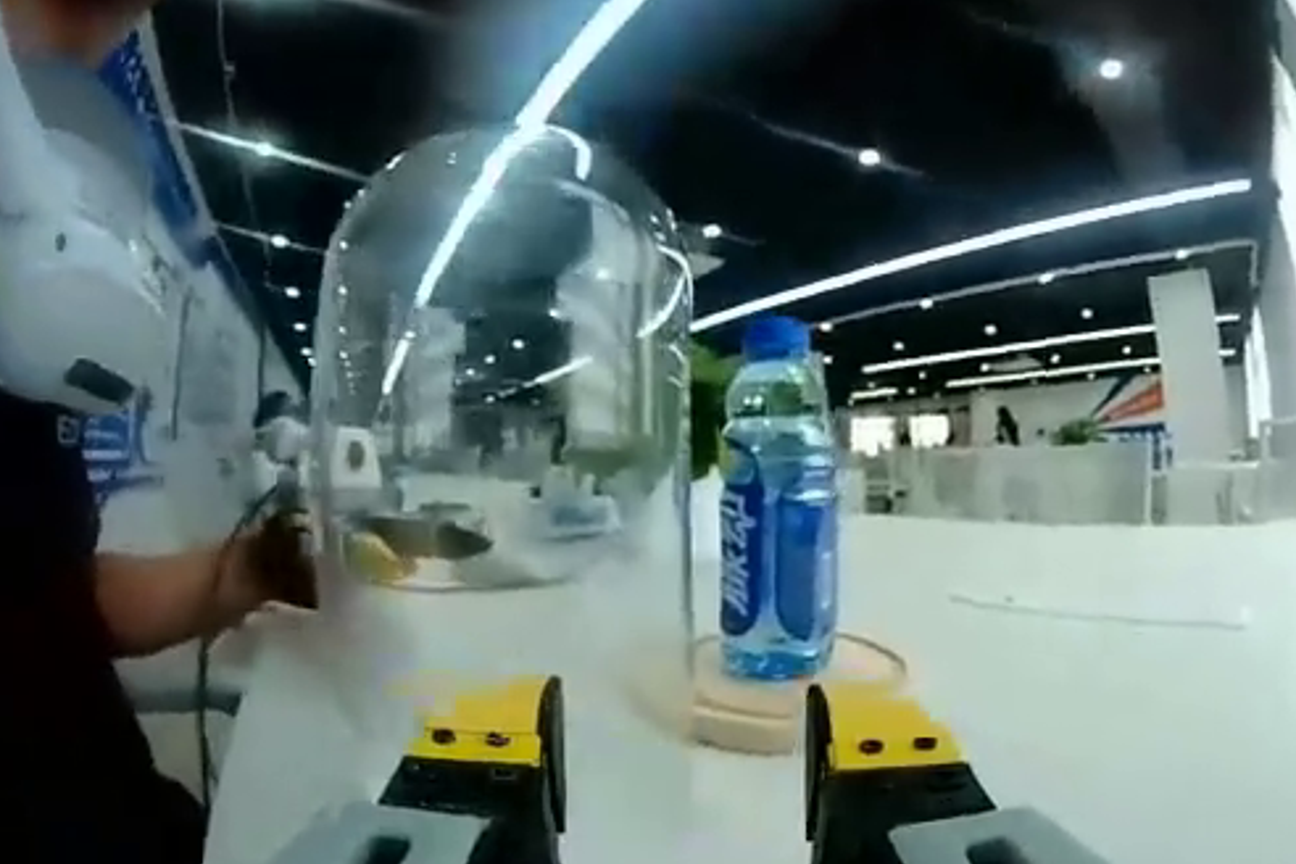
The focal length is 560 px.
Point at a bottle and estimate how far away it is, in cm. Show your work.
Position in the image: (781, 446)
Edges: (723, 497), (836, 497)
Size in the image = 836 - 723 = 113 px
True size ≈ 6.4 cm
Distance from the camera = focal length · true size / size in the image = 560 · 6.4 / 113 = 31.7 cm
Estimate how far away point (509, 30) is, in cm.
213.0
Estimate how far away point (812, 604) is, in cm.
29.7
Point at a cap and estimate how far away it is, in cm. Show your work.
Position in the image: (767, 335)
Edges: (744, 338), (810, 338)
Size in the image = 810 - 744 = 66 px
True size ≈ 3.9 cm
Distance from the camera = focal length · true size / size in the image = 560 · 3.9 / 66 = 33.1 cm
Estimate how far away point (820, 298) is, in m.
5.079
